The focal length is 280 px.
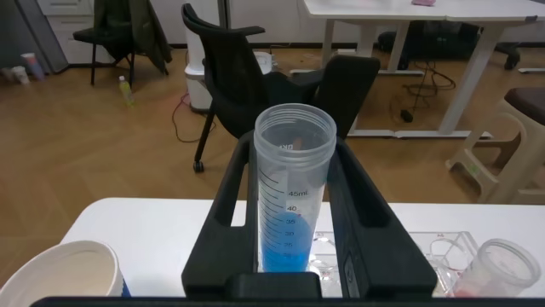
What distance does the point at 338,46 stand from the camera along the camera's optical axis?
298.6cm

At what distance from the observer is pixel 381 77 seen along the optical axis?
2354 mm

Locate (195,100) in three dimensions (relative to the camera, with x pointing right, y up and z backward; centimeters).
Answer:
(-48.7, 35.3, -185.3)

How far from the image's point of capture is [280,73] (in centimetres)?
131.4

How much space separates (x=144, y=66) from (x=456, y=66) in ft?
9.57

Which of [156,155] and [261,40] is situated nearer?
[156,155]

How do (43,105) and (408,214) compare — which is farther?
(43,105)

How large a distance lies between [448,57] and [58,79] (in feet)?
11.90

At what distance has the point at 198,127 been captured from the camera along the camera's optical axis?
1774 millimetres

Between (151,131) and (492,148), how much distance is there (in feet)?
6.63

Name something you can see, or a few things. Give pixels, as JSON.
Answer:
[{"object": "tube", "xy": [293, 188]}]

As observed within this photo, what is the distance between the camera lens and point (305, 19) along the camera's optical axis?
9.310 feet

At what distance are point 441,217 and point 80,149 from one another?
1.81 m

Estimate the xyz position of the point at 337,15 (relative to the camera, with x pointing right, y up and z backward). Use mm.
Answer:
(303, 592, -1186)

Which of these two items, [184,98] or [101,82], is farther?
[101,82]

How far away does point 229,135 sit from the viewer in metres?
1.71

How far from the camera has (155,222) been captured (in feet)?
1.12

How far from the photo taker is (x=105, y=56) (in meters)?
2.48
